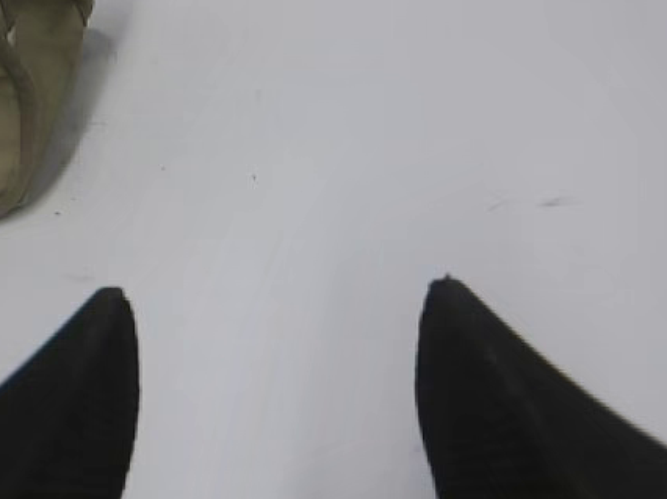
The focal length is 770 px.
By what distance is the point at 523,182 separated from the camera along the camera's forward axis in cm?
41.0

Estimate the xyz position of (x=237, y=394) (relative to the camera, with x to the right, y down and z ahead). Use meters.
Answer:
(-0.043, 0.065, 0.347)

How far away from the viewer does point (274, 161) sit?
40.9 cm

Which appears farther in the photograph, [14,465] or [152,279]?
[152,279]

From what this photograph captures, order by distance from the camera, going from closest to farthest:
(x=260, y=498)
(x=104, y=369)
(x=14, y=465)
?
(x=14, y=465)
(x=104, y=369)
(x=260, y=498)

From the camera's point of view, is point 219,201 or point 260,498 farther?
point 219,201

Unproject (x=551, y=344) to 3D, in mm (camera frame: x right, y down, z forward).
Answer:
(100, 43, 367)

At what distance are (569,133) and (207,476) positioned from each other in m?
0.259

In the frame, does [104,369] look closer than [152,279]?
Yes

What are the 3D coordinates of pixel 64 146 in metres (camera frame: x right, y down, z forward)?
(-0.146, -0.056, 0.408)

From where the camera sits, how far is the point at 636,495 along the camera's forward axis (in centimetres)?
7.1

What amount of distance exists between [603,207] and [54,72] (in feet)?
0.961

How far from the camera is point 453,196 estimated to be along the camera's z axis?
40.4 centimetres

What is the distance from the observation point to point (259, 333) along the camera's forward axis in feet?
1.186

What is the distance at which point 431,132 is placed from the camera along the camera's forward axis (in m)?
0.424

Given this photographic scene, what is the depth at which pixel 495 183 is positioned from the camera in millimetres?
409

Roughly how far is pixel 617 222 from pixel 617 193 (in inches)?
0.71

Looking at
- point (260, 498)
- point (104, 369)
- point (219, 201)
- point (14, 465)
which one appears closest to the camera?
point (14, 465)

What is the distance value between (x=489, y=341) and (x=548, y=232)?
31.0 centimetres

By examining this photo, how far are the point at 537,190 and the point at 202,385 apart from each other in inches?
7.80

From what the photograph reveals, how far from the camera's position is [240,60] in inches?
17.43

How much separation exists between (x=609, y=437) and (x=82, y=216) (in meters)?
0.345

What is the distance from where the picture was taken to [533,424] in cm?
8.3
